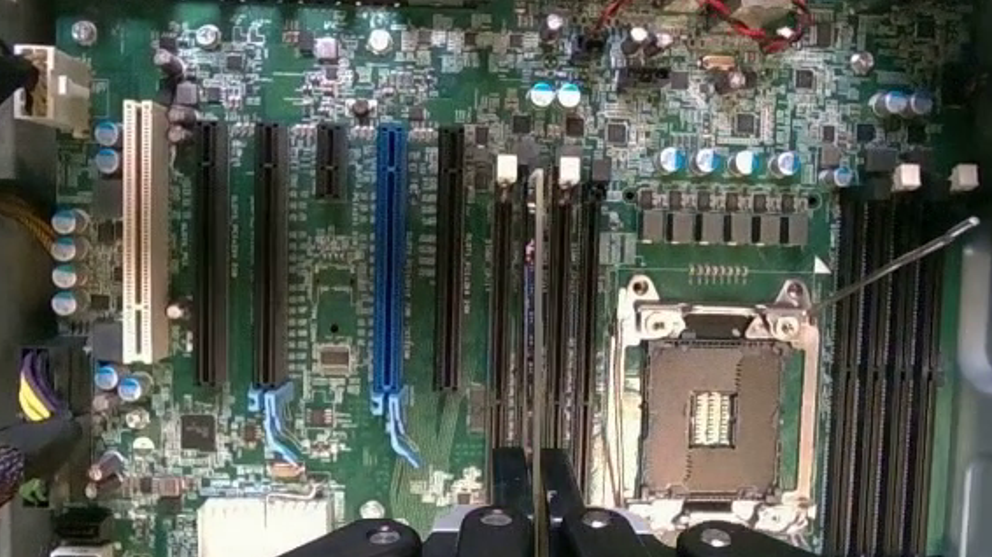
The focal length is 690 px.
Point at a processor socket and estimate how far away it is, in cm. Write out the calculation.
Position in the image: (710, 415)
Opposite edges: (607, 406), (815, 411)
Size in pixels = √((815 − 607)² + (411 − 406)²) = 208 px
Real size ≈ 7.7 cm
Distance = focal length × real size / size in pixels = 690 × 7.7 / 208 = 25.5 cm
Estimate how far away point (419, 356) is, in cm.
24.4
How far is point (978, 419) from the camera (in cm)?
24.2
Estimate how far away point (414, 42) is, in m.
0.238
